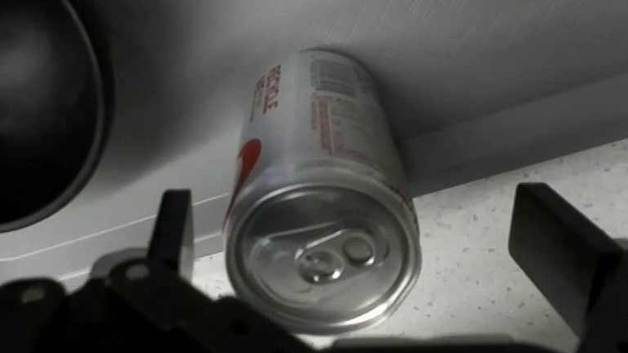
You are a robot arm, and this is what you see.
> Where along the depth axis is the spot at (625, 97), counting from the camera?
Approximately 0.254 m.
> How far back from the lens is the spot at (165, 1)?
Approximately 0.232 m.
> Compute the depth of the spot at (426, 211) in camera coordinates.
Approximately 0.293 m.
